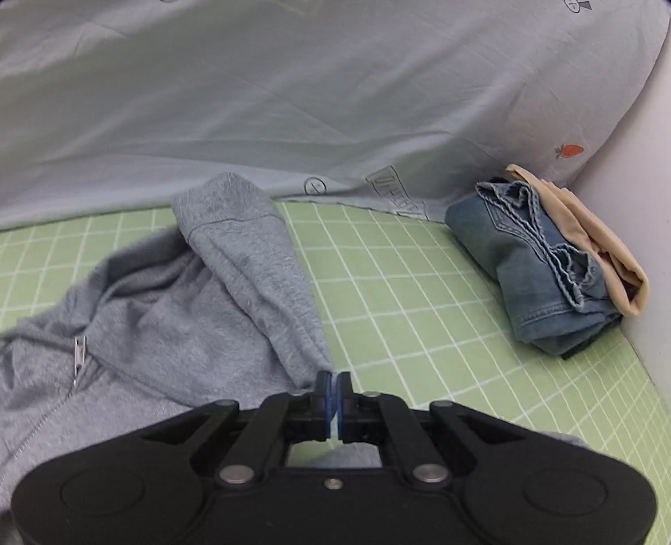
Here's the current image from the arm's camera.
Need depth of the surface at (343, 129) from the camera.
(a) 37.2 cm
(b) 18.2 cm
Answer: a
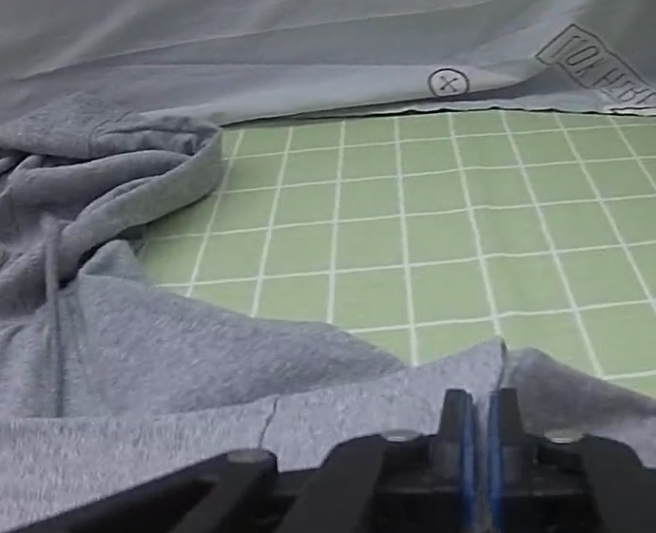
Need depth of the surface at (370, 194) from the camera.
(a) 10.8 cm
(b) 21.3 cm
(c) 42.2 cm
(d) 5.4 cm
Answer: c
